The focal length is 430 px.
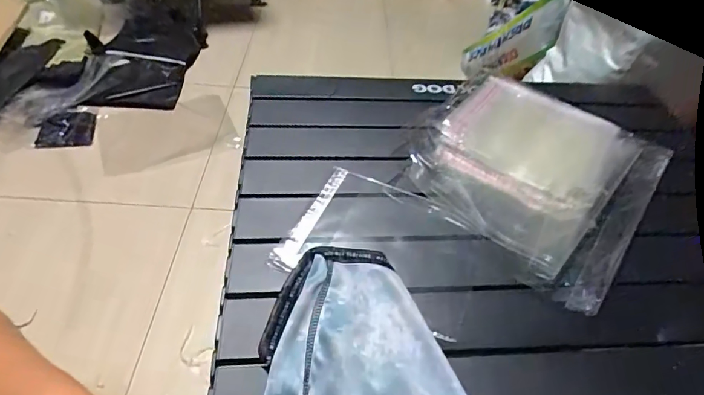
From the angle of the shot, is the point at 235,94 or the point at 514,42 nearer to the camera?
the point at 514,42

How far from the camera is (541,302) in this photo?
0.384 meters

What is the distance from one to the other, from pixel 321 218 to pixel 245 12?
5.040 ft

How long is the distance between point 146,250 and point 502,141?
83.6cm

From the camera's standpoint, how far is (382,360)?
327 millimetres

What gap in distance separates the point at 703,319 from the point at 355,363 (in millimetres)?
318

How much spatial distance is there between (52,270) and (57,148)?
319 mm

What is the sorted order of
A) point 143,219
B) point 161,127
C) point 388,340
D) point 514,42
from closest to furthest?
point 388,340 < point 143,219 < point 514,42 < point 161,127

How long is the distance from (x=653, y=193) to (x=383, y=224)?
0.309 meters

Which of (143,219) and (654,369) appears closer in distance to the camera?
(654,369)

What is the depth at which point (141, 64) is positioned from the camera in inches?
51.87

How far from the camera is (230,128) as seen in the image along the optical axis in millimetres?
1209

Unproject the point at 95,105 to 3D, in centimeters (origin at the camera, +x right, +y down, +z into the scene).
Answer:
(-73.0, -26.1, 122.1)

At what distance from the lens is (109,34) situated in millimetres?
1511

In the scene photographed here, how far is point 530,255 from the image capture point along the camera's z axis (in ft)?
1.348

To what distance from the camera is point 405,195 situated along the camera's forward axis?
18.36 inches

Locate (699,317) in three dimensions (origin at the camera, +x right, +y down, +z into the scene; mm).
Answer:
(312, 108, 384)

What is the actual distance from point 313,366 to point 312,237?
12.7cm

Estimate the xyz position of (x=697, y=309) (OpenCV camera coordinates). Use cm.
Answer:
(31.4, 10.2, 39.0)

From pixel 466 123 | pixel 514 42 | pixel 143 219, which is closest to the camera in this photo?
pixel 466 123

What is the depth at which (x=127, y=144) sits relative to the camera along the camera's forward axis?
48.90 inches

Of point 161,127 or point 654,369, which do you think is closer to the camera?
point 654,369

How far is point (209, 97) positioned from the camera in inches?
52.24
